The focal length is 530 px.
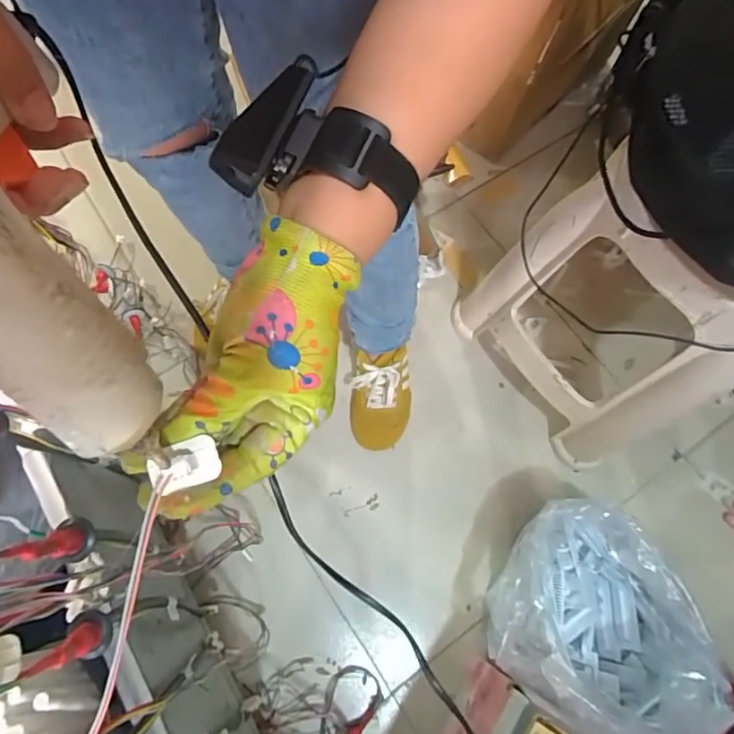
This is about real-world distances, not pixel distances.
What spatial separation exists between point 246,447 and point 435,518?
670 millimetres

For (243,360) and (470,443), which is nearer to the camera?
(243,360)

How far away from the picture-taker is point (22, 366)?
0.531 feet

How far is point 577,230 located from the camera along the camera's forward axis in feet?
2.05

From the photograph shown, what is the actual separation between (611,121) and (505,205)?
0.877 ft

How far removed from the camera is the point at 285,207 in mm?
269

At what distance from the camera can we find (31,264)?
160 millimetres

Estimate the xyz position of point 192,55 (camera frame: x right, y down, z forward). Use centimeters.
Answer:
(-15.8, -28.3, 45.7)

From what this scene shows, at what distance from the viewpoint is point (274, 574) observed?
812mm

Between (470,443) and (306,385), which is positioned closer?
(306,385)

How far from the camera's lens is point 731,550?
919 millimetres

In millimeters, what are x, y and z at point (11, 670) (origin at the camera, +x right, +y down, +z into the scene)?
(-182, 155, 268)

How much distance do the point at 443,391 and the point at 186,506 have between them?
0.72 meters

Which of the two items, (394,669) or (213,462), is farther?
(394,669)

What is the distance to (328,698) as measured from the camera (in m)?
0.78

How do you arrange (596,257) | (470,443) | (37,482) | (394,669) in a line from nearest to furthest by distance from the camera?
(37,482), (394,669), (470,443), (596,257)

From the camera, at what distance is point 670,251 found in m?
0.52

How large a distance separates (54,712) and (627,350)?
96.2cm

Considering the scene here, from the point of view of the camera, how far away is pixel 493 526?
0.88 metres

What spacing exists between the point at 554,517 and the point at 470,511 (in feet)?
0.52

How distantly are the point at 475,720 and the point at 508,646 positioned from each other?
0.345 feet

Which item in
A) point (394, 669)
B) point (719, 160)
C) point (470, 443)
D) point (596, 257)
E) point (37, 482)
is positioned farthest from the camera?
point (596, 257)

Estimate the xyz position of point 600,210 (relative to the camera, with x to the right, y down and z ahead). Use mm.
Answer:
(256, -173, 590)
